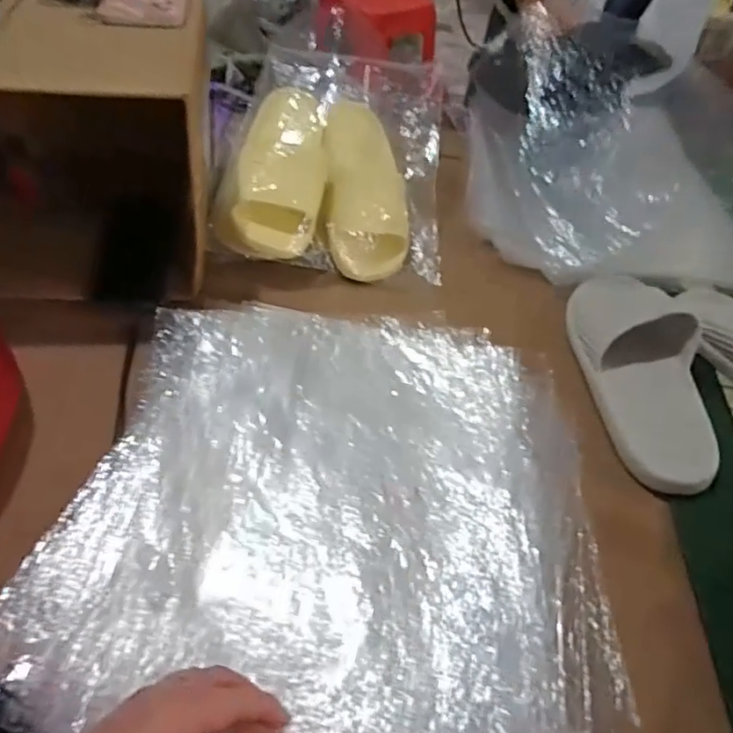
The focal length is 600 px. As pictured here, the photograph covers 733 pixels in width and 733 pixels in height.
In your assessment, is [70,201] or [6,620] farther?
[70,201]

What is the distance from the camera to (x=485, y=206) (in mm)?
826

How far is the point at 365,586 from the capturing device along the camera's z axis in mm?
464

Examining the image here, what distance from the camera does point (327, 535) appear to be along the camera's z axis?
1.600ft

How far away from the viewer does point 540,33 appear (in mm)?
832

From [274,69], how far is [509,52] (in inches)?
13.43

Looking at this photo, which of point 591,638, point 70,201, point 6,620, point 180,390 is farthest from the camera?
point 70,201

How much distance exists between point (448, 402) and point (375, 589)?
189 mm

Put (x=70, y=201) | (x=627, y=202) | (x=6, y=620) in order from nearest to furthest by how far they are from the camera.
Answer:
(x=6, y=620)
(x=70, y=201)
(x=627, y=202)

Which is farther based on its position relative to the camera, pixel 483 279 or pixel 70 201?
pixel 483 279

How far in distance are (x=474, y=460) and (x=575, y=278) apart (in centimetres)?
32.5

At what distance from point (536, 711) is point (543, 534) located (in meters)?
0.145

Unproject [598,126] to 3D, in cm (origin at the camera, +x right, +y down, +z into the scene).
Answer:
(30.3, -31.6, 78.2)

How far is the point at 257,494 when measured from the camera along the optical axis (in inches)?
19.68

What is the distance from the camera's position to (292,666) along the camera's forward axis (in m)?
0.428

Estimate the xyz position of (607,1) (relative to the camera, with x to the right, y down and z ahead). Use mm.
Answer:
(393, -597, 961)

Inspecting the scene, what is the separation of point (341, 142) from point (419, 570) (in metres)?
0.518

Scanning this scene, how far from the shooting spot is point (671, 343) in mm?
646

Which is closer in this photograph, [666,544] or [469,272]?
[666,544]

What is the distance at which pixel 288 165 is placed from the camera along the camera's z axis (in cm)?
69.7

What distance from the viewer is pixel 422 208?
30.86 inches

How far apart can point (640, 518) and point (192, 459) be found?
39.6 cm

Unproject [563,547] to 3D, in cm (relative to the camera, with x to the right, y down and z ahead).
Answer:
(16.5, 15.0, 52.7)
